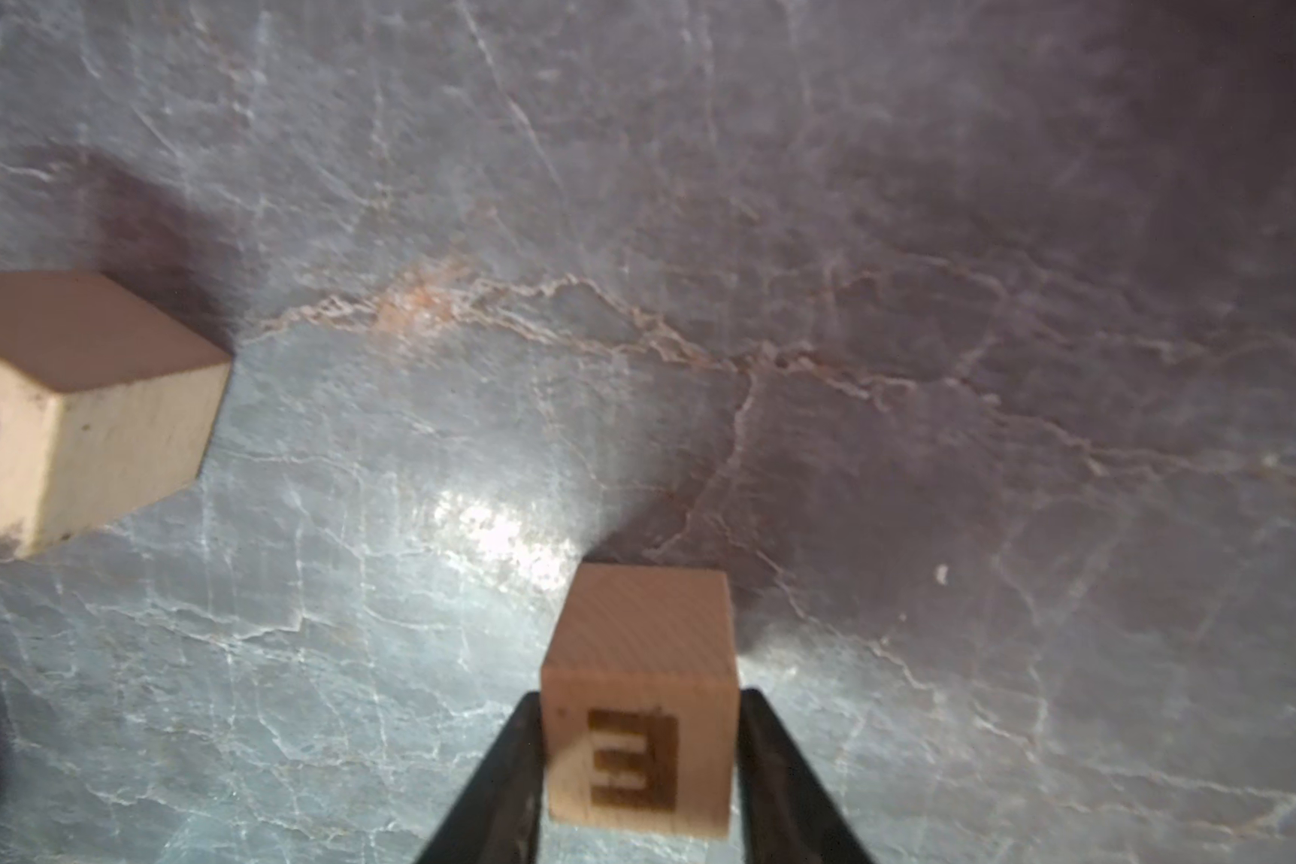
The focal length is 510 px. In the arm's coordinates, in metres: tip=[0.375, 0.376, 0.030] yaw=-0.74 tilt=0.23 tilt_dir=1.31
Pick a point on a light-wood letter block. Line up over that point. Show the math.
Light-wood letter block: at (640, 668)
Spot straight below the gripper: (638, 727)
Error right in the image: about 0.002 m
Error up in the image: about 0.020 m
Image right, in the arm's axes = (cos(yaw), sin(yaw)) = (cos(-0.74), sin(-0.74)) = (0.738, -0.674)
Image up, in the arm's axes = (-sin(yaw), cos(yaw)) = (0.674, 0.738)
Move = error right * image right + error up * image up = 0.002 * (0.738, -0.674) + 0.020 * (0.674, 0.738) = (0.015, 0.013) m
New position = tip + move = (0.375, 0.376) + (0.015, 0.013) = (0.390, 0.389) m
Length of the move = sqrt(0.015^2 + 0.013^2) = 0.01985 m
Lined up before moving (within 0.02 m)? 0.01985 < 0.02, so yes
